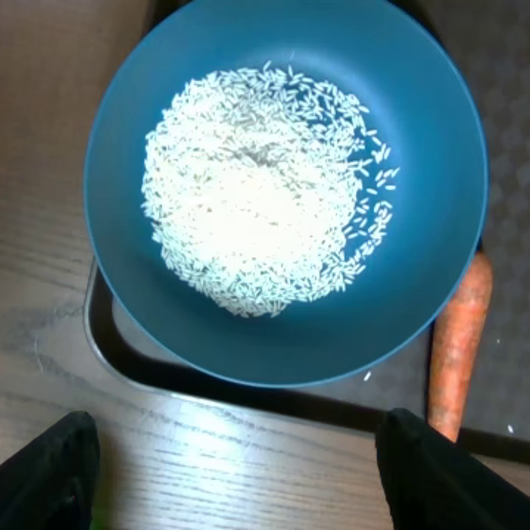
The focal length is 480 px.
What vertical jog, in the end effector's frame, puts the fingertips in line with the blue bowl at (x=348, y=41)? up: 68 millimetres
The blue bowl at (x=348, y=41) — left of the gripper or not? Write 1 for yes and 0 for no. 0
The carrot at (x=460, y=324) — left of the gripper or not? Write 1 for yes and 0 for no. 0
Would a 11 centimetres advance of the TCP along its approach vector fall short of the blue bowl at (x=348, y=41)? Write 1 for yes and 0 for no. 1
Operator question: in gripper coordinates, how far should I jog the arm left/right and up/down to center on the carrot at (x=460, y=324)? right: 131 millimetres, down: 83 millimetres
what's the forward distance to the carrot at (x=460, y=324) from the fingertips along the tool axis 168 millimetres
